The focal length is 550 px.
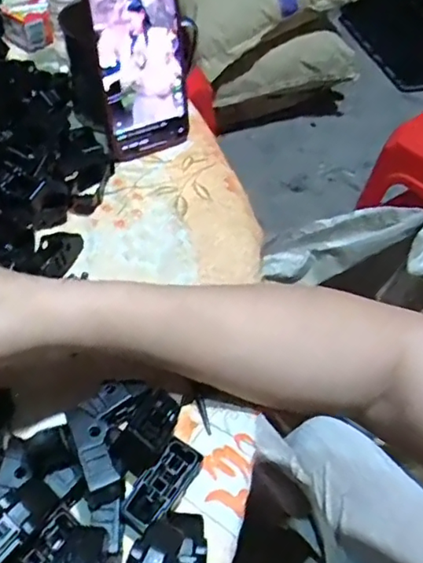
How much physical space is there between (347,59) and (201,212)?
5.121ft

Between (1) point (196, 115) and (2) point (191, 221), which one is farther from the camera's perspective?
(1) point (196, 115)

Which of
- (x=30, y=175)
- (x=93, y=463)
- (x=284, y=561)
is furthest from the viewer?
(x=284, y=561)

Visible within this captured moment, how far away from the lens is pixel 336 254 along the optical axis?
0.924 m

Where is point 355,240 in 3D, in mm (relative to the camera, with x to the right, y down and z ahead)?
(231, -66, 914)

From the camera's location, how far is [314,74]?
1812mm

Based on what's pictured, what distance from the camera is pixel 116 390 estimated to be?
31.5 cm

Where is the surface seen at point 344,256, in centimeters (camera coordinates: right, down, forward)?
(21.6, -4.1, 92.5)

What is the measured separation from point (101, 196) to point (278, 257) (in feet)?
1.692

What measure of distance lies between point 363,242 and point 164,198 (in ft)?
1.759

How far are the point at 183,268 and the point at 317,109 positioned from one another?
1.789m

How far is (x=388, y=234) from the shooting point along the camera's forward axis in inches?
35.16

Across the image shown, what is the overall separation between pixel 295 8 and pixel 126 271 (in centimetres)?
145.5

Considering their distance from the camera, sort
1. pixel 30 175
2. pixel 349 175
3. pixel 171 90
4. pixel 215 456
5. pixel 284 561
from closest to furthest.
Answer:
1. pixel 215 456
2. pixel 30 175
3. pixel 171 90
4. pixel 284 561
5. pixel 349 175

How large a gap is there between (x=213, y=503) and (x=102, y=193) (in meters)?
0.260

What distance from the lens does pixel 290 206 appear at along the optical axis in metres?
1.840

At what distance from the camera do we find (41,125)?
1.524ft

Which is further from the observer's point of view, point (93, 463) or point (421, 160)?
point (421, 160)

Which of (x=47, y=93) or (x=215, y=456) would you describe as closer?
(x=215, y=456)

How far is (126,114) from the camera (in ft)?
1.521

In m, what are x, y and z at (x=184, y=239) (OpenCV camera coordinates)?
(-0.021, -0.033, 0.424)

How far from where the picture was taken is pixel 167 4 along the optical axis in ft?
1.434

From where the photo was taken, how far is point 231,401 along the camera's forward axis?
33.6cm
